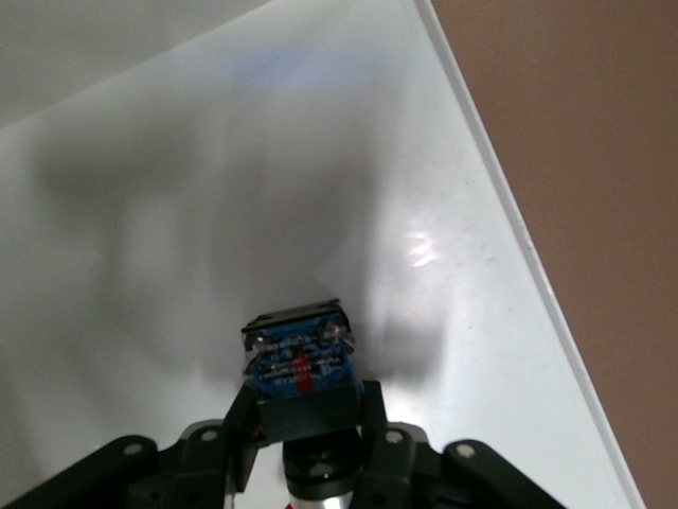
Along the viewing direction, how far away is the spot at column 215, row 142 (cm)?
about 16.1 cm
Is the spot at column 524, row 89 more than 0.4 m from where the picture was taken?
no
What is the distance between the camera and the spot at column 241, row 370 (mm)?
about 170 mm
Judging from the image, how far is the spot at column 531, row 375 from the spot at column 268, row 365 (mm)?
about 107 mm
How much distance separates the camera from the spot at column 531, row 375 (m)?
about 0.167 m
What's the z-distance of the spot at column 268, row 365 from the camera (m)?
about 0.140 m
